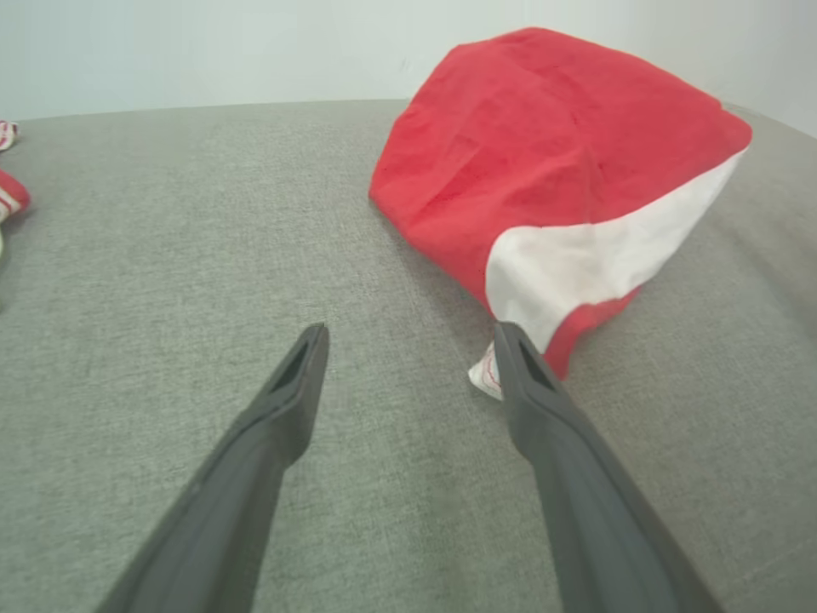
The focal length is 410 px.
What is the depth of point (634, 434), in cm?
15.8
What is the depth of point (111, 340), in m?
0.167
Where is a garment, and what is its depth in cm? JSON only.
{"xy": [542, 145], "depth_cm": 19.3}
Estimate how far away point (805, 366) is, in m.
0.189
